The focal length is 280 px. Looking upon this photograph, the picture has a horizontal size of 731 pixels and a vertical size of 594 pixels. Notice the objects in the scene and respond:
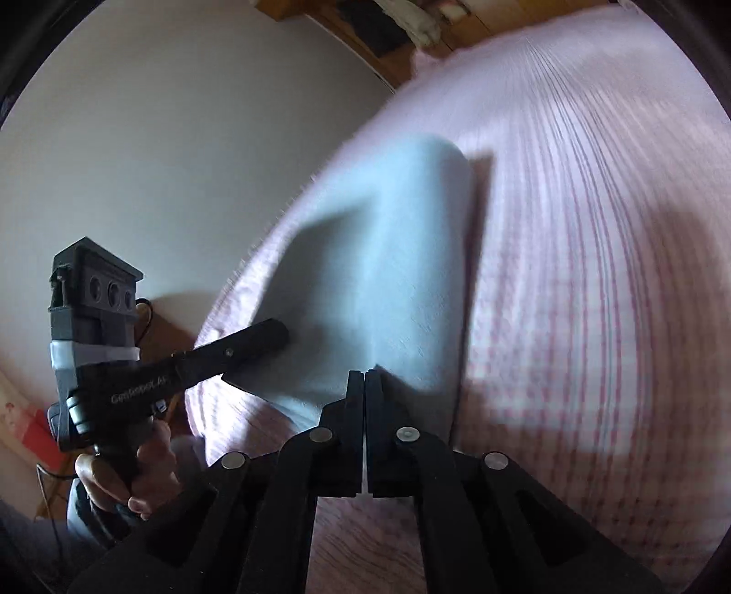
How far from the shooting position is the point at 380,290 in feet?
0.48

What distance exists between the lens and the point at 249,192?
1.59 meters

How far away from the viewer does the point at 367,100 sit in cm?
230.6

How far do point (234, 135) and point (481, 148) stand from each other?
193.8 centimetres

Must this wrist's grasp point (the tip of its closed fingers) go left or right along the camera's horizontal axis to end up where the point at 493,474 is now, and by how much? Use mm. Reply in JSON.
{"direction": "right", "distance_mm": 31}

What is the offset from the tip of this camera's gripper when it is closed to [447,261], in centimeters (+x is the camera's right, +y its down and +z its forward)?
(3.8, -5.8, 0.1)

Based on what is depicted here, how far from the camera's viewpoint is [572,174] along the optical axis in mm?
100

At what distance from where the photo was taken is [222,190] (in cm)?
146.4

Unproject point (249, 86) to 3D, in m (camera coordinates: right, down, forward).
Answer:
(-0.894, -1.693, 1.522)

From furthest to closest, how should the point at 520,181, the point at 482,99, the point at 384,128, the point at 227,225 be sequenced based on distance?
the point at 227,225 → the point at 384,128 → the point at 482,99 → the point at 520,181

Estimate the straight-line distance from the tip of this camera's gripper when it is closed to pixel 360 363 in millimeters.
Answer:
18

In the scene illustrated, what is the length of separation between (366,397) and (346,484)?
0.125 ft

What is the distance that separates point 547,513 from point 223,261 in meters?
1.71

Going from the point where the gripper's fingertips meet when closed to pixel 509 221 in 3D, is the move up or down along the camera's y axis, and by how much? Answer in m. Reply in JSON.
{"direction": "up", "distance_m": 0.077}

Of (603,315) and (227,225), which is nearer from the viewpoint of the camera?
(603,315)

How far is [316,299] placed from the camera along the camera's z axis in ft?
0.67

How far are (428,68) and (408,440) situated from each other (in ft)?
4.90

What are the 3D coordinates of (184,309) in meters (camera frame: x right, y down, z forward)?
(-0.995, 0.011, 1.316)

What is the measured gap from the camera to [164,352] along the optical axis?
117.0cm

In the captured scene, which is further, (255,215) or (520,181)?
(255,215)

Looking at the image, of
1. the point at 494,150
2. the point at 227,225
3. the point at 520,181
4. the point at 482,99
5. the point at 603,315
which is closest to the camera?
the point at 603,315

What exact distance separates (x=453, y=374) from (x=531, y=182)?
0.346 ft

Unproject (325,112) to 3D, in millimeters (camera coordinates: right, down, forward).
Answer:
(-344, -1670, 1985)

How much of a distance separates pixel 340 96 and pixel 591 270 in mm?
2822

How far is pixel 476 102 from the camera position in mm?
250

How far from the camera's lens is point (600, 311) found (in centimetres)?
6.6

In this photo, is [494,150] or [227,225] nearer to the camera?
[494,150]
